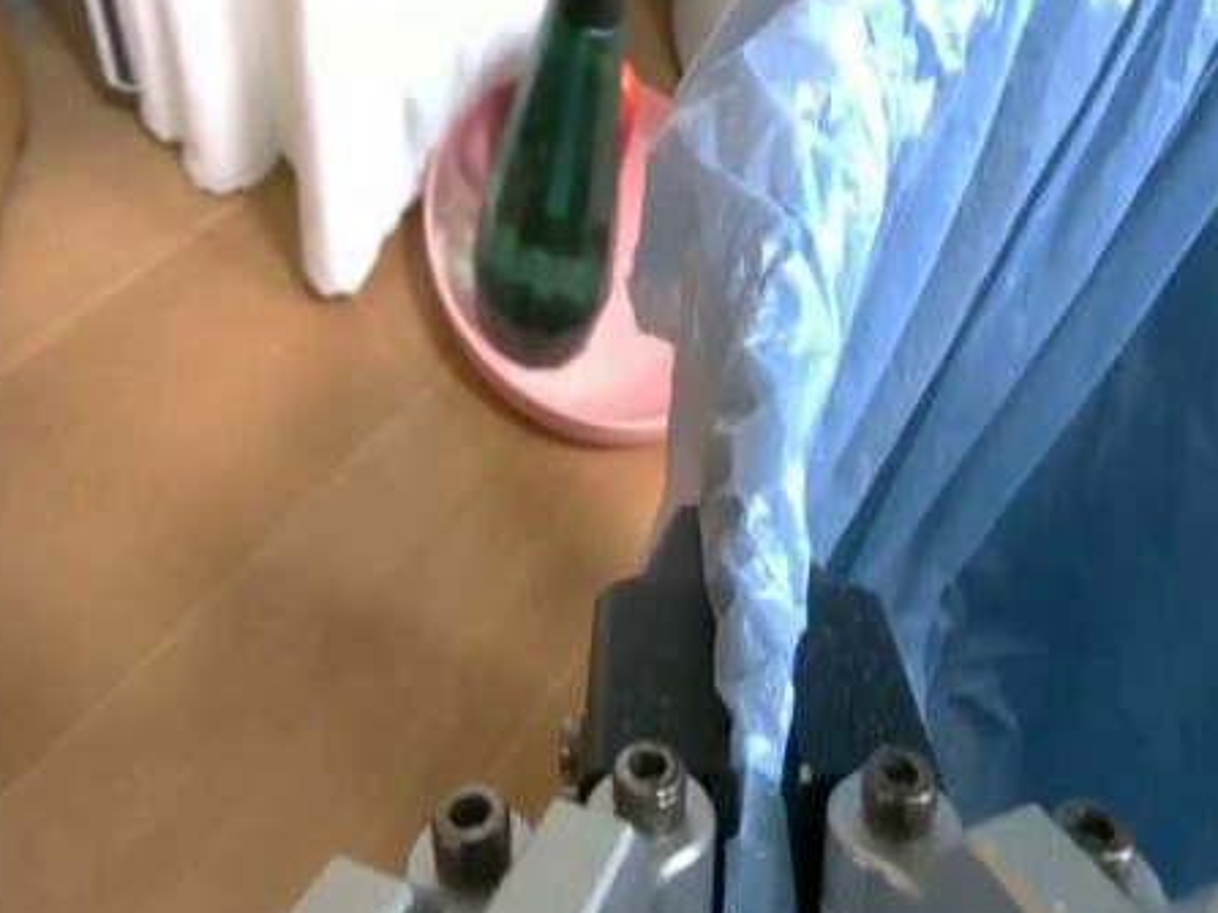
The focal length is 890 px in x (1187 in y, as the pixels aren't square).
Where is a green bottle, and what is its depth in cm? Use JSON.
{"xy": [543, 241], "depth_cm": 45.7}
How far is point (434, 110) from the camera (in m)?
0.49
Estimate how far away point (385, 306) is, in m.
0.50
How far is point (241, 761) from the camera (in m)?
0.40
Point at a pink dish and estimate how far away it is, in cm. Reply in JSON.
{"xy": [606, 399], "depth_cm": 51.7}
